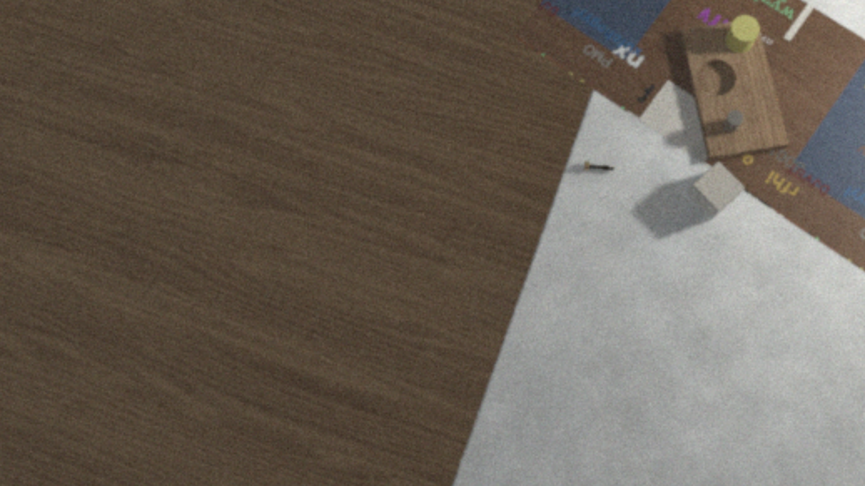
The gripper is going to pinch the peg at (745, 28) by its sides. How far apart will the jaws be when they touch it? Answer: ~0.033m.
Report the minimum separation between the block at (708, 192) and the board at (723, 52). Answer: ~0.013m.
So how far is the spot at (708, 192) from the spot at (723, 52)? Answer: ~0.185m.
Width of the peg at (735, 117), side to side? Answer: ~0.018m.
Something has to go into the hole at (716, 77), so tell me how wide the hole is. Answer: ~0.046m.
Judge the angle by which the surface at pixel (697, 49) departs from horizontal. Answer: ~1 deg.
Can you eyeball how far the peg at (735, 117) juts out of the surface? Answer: ~0.029m.
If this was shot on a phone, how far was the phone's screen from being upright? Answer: ~76 deg.
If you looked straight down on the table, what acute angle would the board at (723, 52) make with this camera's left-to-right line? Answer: ~82 deg.
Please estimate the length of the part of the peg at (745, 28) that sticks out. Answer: ~0.035m.
